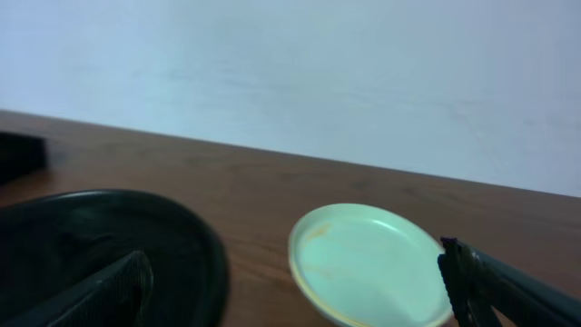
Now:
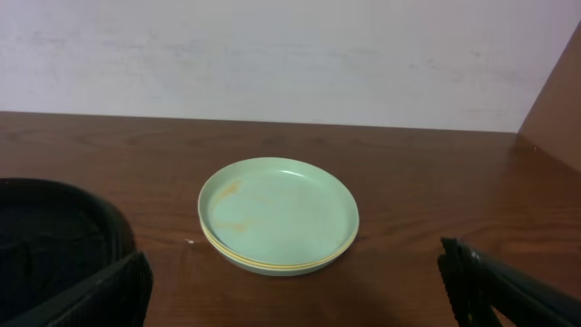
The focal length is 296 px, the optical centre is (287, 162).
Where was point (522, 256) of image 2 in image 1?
out of view
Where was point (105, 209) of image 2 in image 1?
[209, 232]
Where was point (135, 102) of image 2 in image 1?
[239, 132]
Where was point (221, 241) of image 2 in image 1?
[310, 285]
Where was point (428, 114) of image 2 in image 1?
[546, 176]
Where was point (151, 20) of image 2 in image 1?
[264, 63]
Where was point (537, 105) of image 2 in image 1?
out of view
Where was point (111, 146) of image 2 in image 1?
[215, 171]
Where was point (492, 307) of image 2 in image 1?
on the gripper
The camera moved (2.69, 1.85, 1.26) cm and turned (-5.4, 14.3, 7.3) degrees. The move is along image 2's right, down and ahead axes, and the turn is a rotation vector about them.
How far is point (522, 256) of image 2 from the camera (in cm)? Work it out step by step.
Match in image 1: out of view, so can't triangulate
Depth by eye ≈ 32.7 cm
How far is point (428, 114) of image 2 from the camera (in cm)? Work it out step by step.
Match in image 1: (546, 176)
Lens distortion: small
Without the rotation = (546, 176) rotated by (5.4, -14.3, -7.3) degrees = (436, 124)
Shift in y = 124 - 114 = 10 px
Pixels from centre = 124 - 162 = -38 px
Depth = (focal length * move down - pixels from centre * move ahead) / shift = (296 * 1.85 - (-38) * 1.26) / 10 = (547.6 - (-47.88)) / 10 = 595.48 / 10 = 59.5 cm
